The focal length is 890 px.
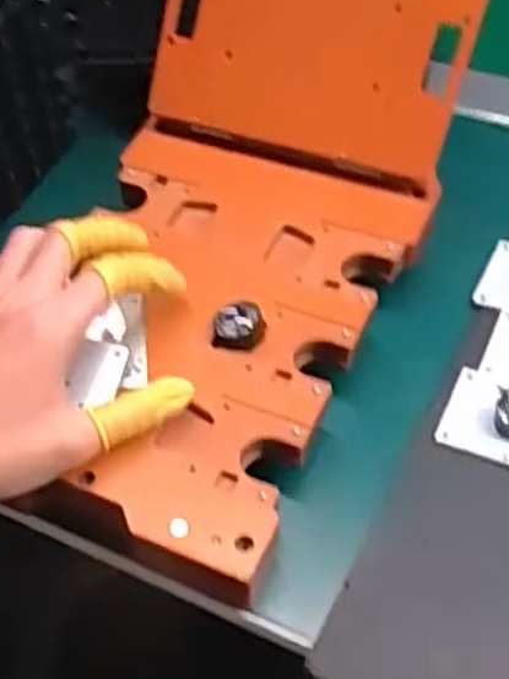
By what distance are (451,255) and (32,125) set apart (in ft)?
0.829

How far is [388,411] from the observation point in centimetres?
44.2

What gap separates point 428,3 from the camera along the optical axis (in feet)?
1.495

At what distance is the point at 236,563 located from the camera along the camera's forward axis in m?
0.360

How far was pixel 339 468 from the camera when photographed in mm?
423

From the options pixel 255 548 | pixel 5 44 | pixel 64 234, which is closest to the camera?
pixel 255 548

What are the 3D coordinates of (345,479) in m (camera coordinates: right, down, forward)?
(0.042, 0.067, 0.418)

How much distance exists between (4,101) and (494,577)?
13.80 inches

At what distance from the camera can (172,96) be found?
50.7 centimetres

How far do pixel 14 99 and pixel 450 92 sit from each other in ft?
0.757

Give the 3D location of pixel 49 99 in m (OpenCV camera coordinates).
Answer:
(-0.124, -0.141, 0.546)

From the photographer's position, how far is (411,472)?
16.48 inches

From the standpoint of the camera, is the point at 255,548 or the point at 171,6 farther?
the point at 171,6

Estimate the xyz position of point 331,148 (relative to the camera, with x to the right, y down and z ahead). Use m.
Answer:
(0.039, -0.097, 0.489)

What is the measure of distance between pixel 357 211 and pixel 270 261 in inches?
2.13

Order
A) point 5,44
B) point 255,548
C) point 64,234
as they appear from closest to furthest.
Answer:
point 255,548 → point 64,234 → point 5,44

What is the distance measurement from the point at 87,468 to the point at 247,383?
0.280 feet

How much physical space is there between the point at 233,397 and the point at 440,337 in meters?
0.123

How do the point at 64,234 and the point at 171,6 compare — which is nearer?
the point at 64,234

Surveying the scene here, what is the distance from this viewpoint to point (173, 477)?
384 millimetres

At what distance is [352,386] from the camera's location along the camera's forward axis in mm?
452

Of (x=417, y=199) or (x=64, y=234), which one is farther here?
(x=417, y=199)

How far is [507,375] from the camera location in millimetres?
451
